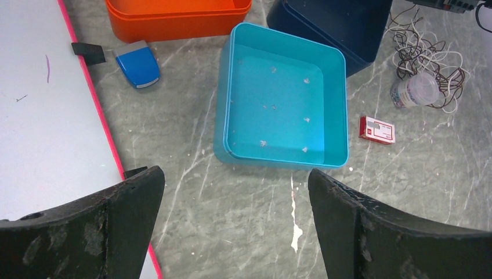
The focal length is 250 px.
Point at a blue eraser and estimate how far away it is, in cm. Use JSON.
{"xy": [137, 63], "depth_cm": 30.9}
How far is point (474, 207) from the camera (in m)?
0.53
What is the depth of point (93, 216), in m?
0.08
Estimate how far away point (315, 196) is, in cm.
13.3
